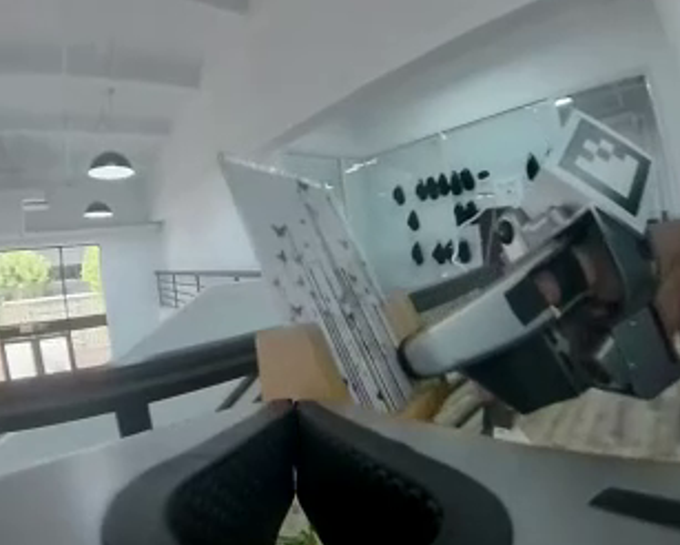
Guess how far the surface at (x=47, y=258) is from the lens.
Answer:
4.92 metres
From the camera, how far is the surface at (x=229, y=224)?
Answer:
3.91 metres
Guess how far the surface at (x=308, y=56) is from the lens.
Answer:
2.28 metres
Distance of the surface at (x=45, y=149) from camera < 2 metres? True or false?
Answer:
false
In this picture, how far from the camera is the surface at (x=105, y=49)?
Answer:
2.85 metres
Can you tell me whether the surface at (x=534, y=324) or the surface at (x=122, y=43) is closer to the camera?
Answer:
the surface at (x=534, y=324)
